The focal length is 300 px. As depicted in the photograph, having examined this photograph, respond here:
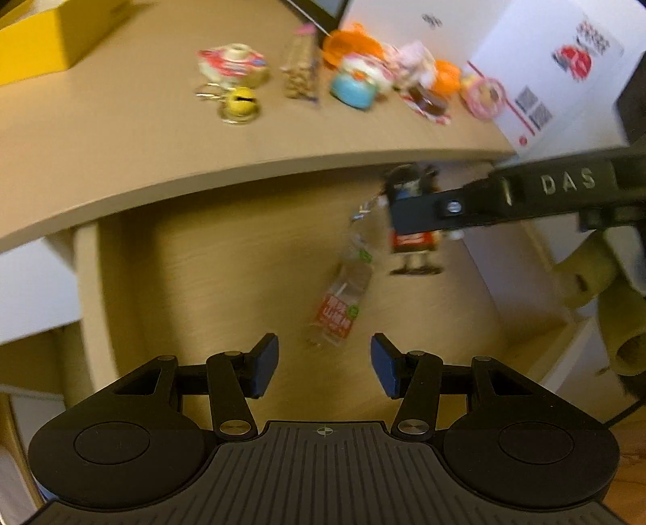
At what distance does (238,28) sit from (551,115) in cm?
40.3

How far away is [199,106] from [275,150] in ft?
0.23

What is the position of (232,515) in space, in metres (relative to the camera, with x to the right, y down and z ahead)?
(-0.015, 0.040, 0.037)

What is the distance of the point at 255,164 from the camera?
0.18m

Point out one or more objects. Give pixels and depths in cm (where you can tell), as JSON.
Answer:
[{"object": "yellow box", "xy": [40, 40]}, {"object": "white box", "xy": [545, 61], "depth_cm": 24.9}, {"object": "snack bag", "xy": [300, 69]}, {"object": "open wooden drawer", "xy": [181, 263]}, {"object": "blue toy", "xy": [353, 87], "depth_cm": 21.5}, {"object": "yellow ball keychain", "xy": [241, 103], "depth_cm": 17.9}]

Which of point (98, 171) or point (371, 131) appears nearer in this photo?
point (98, 171)

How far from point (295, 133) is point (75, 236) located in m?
0.17

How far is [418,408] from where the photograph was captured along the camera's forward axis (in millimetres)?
68

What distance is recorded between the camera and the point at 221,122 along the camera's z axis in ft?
0.60

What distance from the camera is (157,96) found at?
17.8 centimetres

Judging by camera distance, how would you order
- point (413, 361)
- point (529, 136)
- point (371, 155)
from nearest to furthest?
point (413, 361) < point (371, 155) < point (529, 136)

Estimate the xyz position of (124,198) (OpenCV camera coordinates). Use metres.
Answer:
(-0.115, -0.041, 0.145)

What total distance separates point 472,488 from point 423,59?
319mm

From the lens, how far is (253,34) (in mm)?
251

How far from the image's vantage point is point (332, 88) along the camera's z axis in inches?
8.96

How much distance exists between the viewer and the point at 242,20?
0.863 ft

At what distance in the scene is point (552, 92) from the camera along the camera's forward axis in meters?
0.27

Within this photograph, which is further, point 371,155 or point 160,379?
point 371,155
